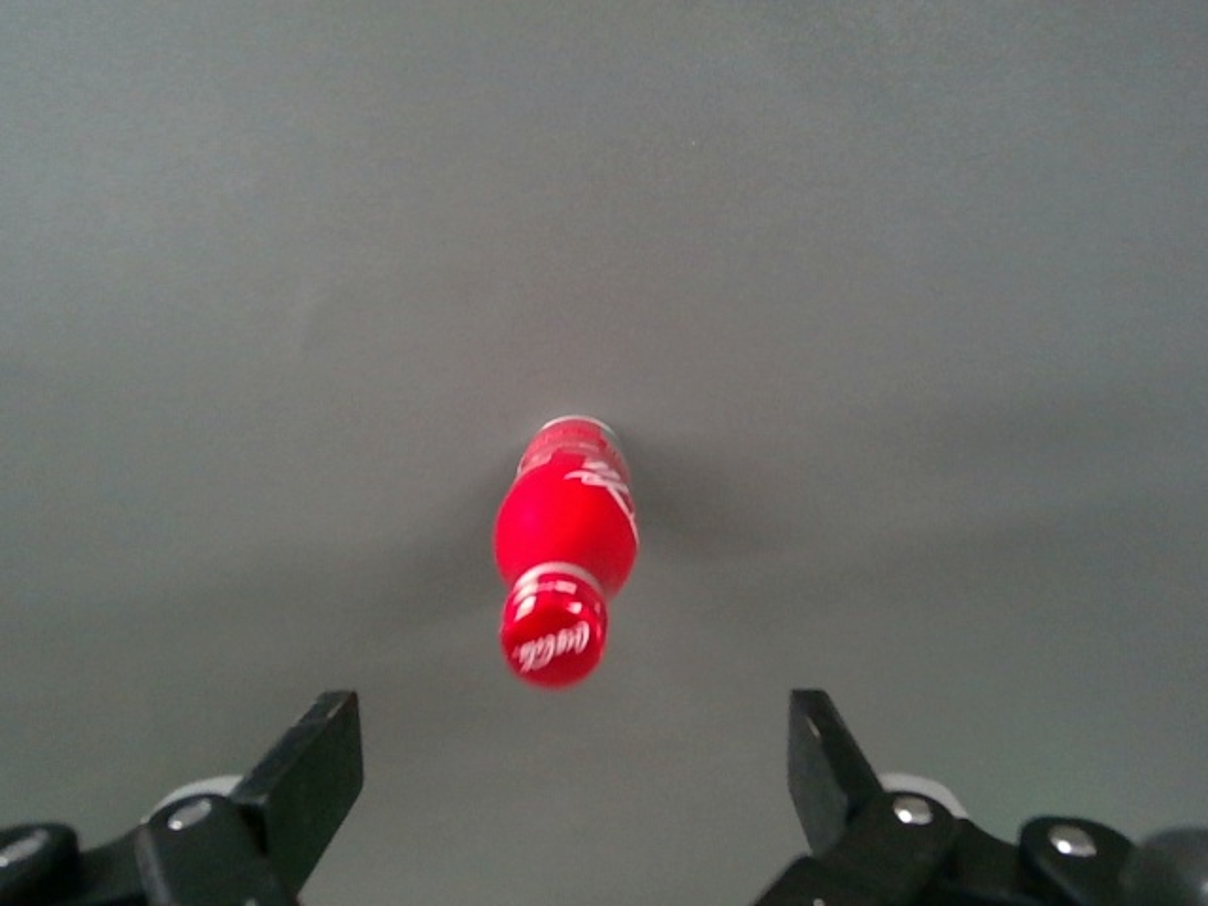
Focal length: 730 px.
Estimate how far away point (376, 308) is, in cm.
35.3
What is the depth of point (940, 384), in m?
0.374
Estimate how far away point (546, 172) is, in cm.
34.1
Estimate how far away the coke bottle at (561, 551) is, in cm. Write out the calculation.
Physical size ≈ 4.9 cm
Opposite edges: (495, 551), (637, 551)
Size in pixels = 637 - 495 = 142 px
Depth = focal length · physical size / size in pixels = 730 · 4.9 / 142 = 25.2 cm
